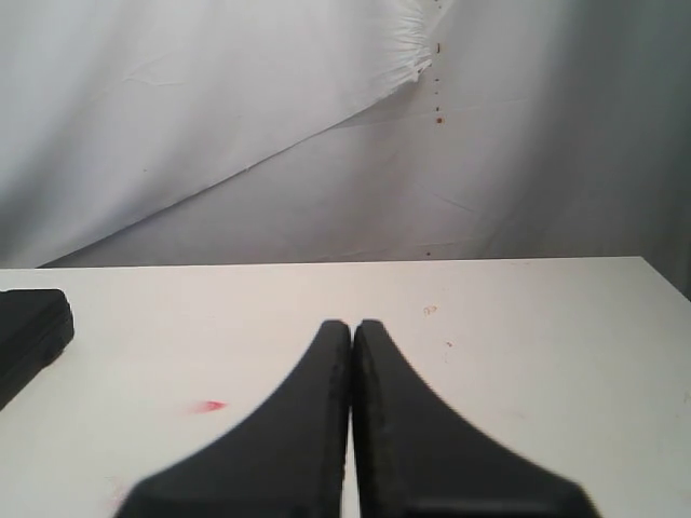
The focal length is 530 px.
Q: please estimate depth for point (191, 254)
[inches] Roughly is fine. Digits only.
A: 40
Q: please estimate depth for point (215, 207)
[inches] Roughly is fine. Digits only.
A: 39
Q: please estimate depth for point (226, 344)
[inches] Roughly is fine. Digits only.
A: 22
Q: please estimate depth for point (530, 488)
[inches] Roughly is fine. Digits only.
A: 2
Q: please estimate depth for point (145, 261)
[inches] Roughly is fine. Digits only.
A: 41
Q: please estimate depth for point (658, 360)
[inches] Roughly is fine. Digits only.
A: 19
